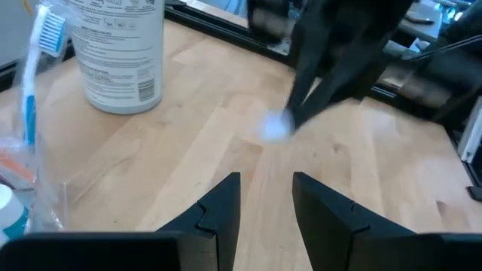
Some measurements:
**Question:** how far is the toothbrush in front of gripper along the direction its pointing
(Unit: cm)
**Answer:** roughly 9.0 centimeters

**Question:** Looking at the image, is the toothbrush situated on the gripper's left or right?
**Answer:** left

**Question:** From the end effector's own viewpoint, up or down to point at the toothbrush?
**Answer:** up

